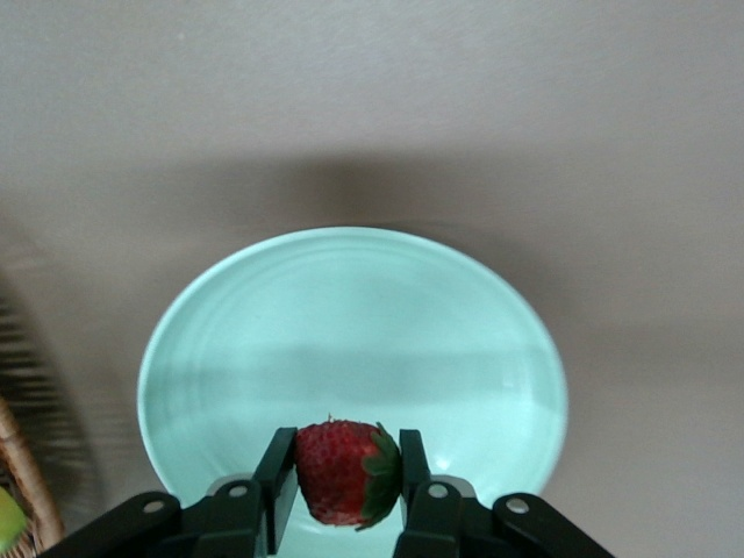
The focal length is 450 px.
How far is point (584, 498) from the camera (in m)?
0.262
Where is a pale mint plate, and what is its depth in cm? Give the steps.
Position in the image: (344, 322)
Opposite edges: (142, 366), (560, 366)
Size in the image = 560 - 142 = 418 px
True size ≈ 18.4 cm
Depth = focal length · true size / size in the image = 450 · 18.4 / 418 = 19.8 cm
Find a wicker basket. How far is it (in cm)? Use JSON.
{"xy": [21, 479], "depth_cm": 20.8}
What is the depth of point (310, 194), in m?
0.196
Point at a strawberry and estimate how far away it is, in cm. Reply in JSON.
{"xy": [347, 459], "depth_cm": 13.2}
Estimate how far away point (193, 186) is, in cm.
19.5
